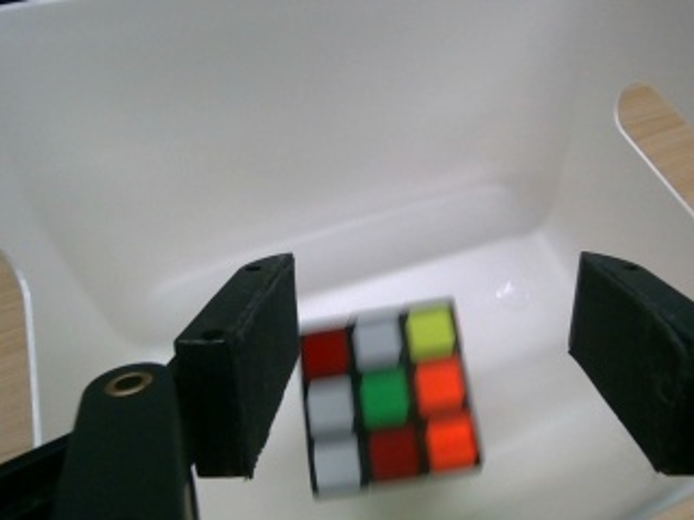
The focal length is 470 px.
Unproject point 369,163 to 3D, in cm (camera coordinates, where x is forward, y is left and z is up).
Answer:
(24.7, -1.3, 5.1)

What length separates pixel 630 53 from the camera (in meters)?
0.19

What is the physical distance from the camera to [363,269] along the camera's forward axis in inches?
10.45

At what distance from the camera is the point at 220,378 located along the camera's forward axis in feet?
0.23

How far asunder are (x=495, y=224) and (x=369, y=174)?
8.7cm

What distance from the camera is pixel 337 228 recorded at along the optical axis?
27.3 cm

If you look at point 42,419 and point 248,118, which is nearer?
point 42,419

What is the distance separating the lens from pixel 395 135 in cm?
23.7

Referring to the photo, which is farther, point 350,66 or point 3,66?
point 350,66

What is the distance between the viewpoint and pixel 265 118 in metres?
0.20

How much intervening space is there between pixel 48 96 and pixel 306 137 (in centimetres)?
9.8

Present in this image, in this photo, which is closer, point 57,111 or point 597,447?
point 57,111

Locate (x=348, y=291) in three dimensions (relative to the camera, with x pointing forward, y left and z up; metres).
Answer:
(0.260, -0.001, -0.017)

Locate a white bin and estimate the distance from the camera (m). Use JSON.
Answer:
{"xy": [259, 131], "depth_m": 0.207}

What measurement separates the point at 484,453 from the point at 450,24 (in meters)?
0.20

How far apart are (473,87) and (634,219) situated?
101mm

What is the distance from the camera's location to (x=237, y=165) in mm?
217

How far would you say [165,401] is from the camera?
6.4 cm

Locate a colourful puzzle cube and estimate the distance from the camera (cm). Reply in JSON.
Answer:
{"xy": [393, 395], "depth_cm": 17.0}
